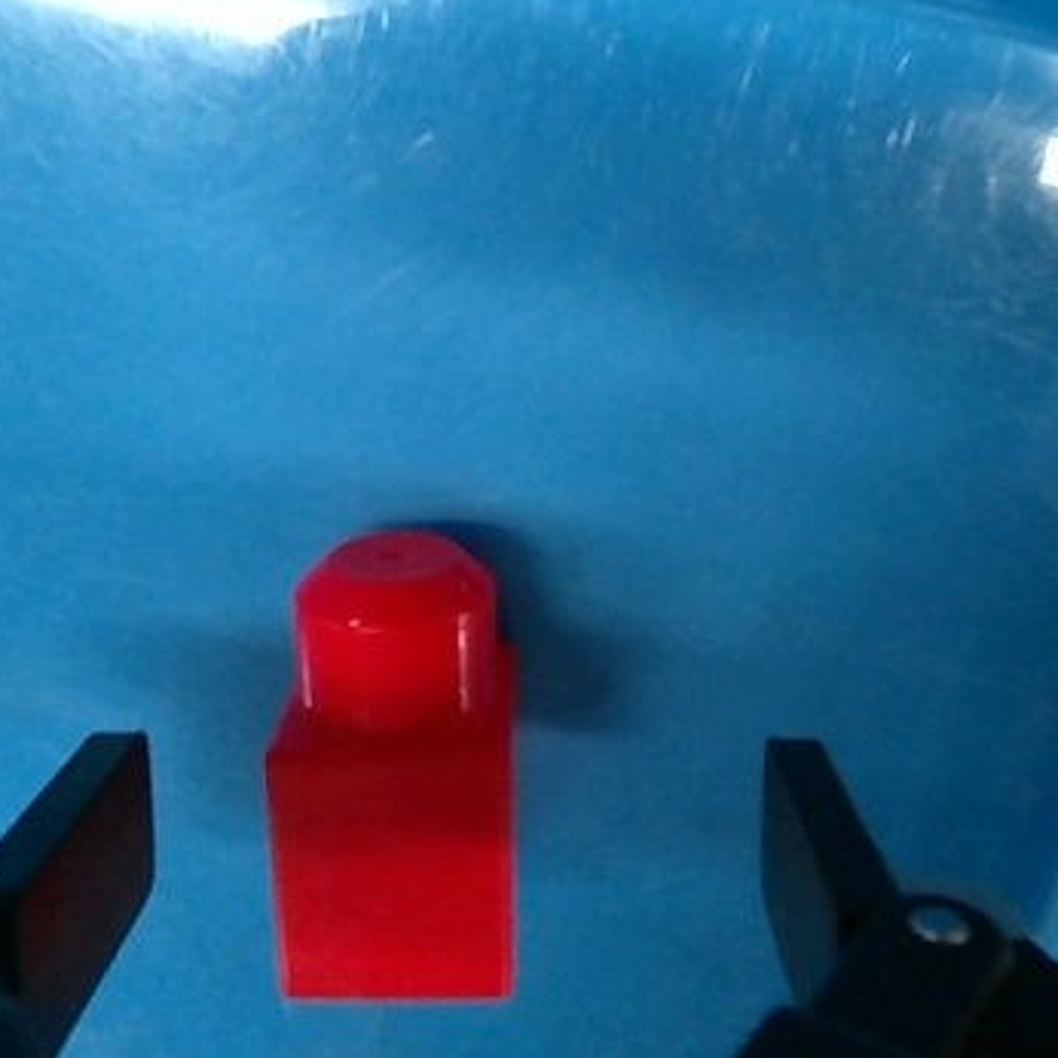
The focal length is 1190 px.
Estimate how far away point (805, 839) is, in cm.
12.6
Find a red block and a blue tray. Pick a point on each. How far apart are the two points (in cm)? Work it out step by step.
Red block: pixel (389, 854), depth ~ 14.6 cm
Blue tray: pixel (463, 243), depth ~ 15.7 cm
Difference in the image plane ~ 7.7 cm
Depth difference = 15.7 - 14.6 = 1.1 cm
Total distance = sqrt(difference in the image plane**2 + depth difference**2) = sqrt(7.7**2 + 1.1**2) = 7.8 cm
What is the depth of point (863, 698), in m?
0.17
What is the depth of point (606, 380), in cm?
16.2
